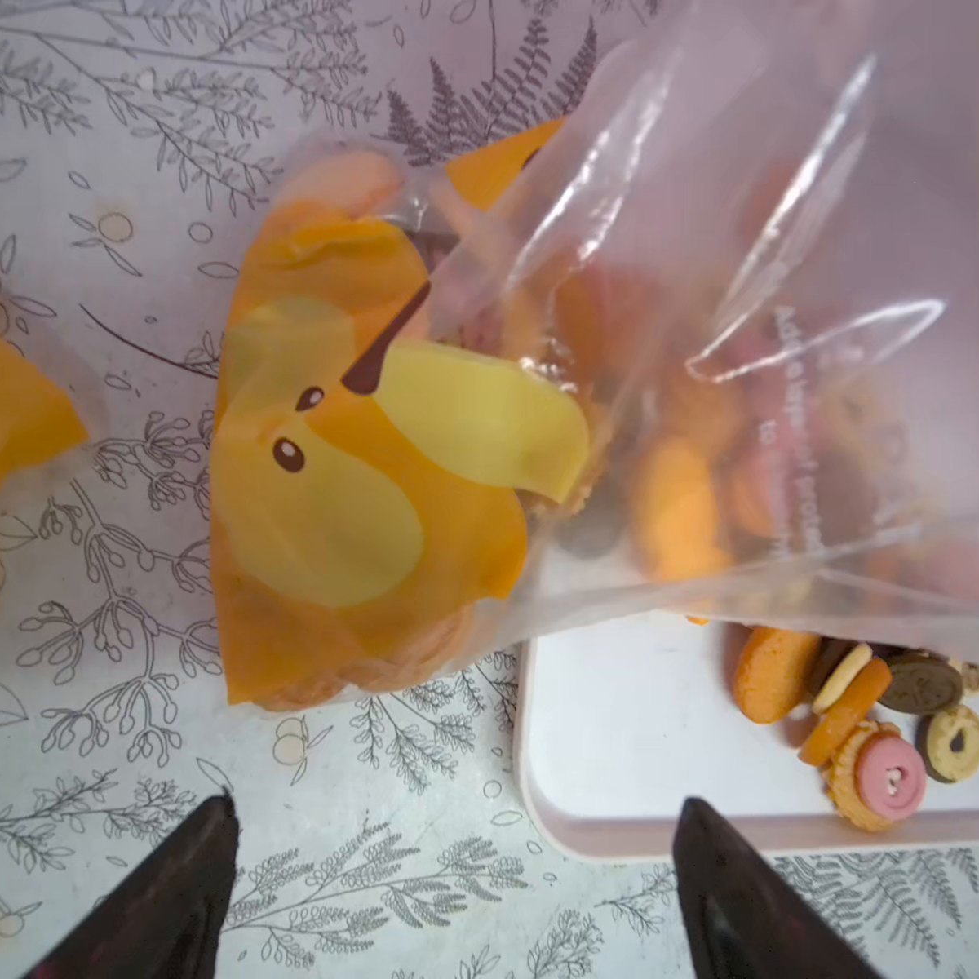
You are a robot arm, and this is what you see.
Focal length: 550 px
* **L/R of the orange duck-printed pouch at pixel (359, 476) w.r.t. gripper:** left
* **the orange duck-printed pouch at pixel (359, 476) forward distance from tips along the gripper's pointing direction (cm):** 3.9
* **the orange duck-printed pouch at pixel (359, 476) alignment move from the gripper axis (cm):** left 2.0, up 4.4
